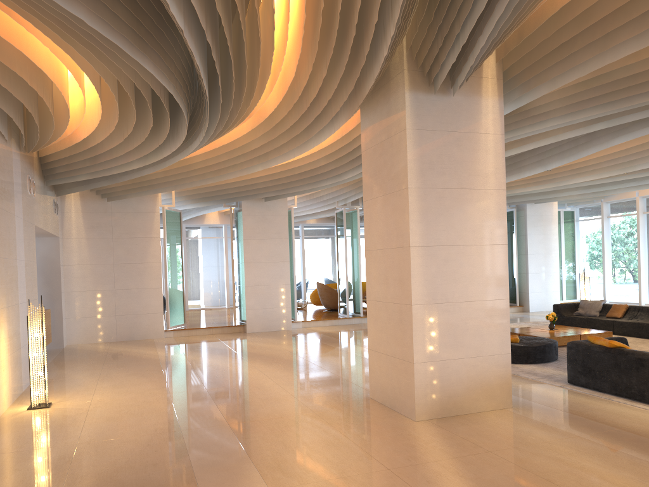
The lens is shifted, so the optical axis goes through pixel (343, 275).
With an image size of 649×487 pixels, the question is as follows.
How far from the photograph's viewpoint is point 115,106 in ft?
26.3

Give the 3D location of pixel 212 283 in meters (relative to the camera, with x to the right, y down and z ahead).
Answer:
(-5.19, 0.28, 22.23)

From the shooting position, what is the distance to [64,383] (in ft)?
29.0

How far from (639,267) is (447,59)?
564 inches

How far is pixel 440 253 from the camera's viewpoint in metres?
6.12

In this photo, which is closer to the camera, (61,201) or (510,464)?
(510,464)

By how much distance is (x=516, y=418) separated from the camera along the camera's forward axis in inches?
237

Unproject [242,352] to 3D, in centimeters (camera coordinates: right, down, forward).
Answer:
(-207, 157, 1146)

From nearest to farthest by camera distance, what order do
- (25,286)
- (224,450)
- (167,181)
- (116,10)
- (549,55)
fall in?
(116,10) < (224,450) < (549,55) < (25,286) < (167,181)

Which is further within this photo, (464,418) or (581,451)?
(464,418)

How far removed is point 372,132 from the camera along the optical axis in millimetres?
6781

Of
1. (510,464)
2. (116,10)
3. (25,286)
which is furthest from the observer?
(25,286)

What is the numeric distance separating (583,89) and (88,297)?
11.9 metres

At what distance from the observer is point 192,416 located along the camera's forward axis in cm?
654

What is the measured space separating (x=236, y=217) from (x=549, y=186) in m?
8.37

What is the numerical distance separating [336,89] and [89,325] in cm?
1003

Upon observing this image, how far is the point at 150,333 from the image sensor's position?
14.4 meters

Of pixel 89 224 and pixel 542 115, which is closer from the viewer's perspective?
pixel 542 115

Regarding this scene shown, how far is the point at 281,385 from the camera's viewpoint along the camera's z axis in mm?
8102

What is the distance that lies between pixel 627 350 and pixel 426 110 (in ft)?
12.0

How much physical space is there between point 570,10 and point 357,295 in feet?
39.6

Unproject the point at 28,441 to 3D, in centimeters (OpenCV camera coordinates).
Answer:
(-324, 170, 578)

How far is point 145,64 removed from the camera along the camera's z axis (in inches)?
195
